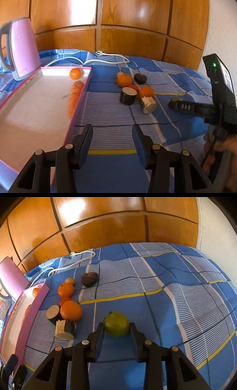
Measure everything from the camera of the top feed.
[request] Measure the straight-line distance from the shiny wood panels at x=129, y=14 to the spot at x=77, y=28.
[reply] Approximately 26.5 centimetres
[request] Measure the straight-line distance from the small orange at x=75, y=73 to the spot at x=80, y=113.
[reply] Approximately 13.5 centimetres
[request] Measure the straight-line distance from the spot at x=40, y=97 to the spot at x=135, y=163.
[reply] Approximately 24.2 centimetres
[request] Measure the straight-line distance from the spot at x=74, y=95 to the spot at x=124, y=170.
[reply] Approximately 15.1 centimetres
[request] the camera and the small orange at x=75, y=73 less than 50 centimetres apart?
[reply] Yes
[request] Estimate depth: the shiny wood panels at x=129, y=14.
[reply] Approximately 39.3 centimetres
